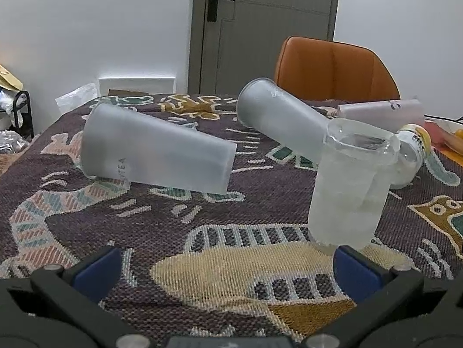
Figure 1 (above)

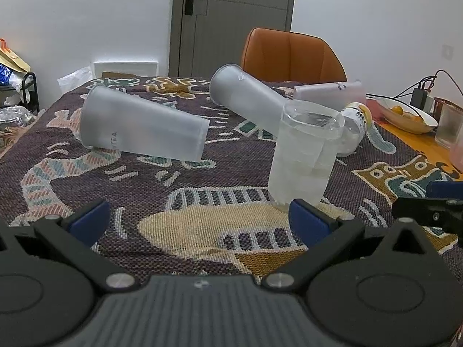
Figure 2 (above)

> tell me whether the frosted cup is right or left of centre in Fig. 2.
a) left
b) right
a
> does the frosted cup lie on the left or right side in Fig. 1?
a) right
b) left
b
